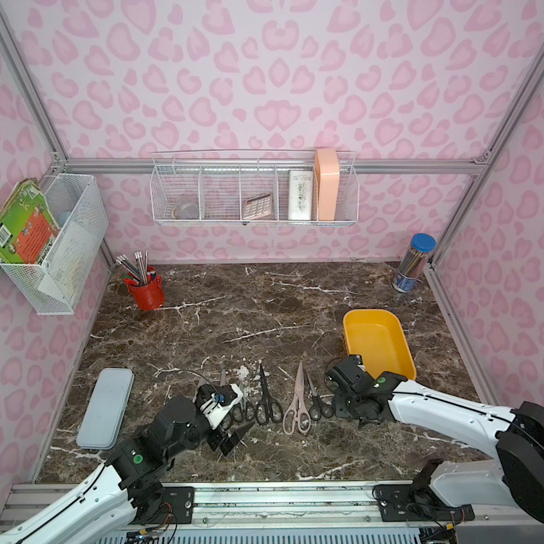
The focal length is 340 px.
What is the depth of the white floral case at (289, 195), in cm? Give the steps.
Opposite edges: (289, 170), (289, 220)
Physical size ≈ 13.7 cm
Size in the image = 220 − 170 = 50 px
Distance = focal length × physical size ÷ size in the image = 340 × 13.7 ÷ 50 = 93.2 cm
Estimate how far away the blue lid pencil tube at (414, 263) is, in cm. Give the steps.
Opposite edges: (399, 293), (429, 233)
Physical size ≈ 21.7 cm
Size in the image = √((429 − 399)² + (293 − 233)²) = 67 px
Distance = focal length × physical size ÷ size in the image = 340 × 21.7 ÷ 67 = 110.1 cm
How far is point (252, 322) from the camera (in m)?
1.07
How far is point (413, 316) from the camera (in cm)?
108.3
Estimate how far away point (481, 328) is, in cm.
104.3
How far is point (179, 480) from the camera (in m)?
0.79
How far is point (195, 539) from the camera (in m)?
0.72
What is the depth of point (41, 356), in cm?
89.4
